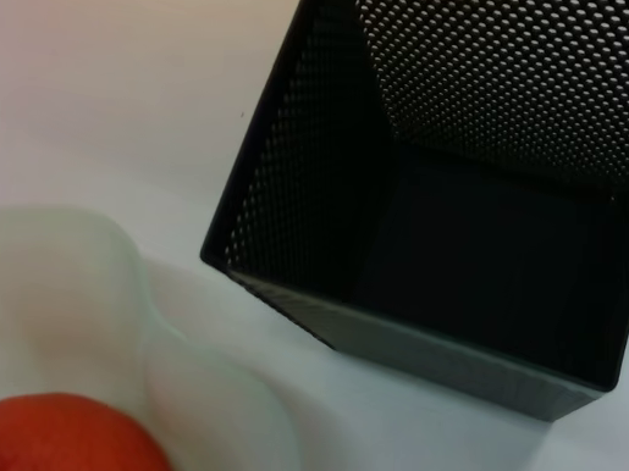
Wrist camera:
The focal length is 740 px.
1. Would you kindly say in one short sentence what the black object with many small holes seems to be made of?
It seems to be made of metal mesh.
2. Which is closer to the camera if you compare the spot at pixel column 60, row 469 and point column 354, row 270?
The spot at pixel column 60, row 469
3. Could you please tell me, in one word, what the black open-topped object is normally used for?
Storage
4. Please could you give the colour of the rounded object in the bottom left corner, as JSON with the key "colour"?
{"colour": "red"}
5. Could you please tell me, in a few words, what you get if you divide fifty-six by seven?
You get eight
